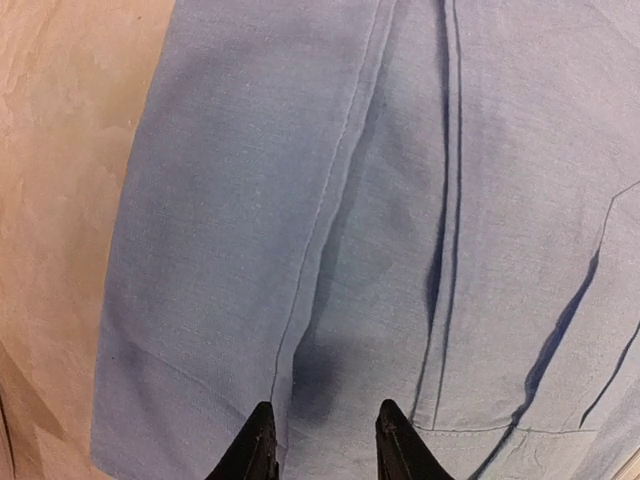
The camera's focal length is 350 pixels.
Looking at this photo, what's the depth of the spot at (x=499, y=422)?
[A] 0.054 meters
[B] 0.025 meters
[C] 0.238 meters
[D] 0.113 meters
D
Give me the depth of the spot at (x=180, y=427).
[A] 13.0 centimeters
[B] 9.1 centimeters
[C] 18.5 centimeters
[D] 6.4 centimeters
A
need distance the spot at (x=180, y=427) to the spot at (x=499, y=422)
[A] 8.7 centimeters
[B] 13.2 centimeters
B
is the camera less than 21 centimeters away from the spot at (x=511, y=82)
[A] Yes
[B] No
A
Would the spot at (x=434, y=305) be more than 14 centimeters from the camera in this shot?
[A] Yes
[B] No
B
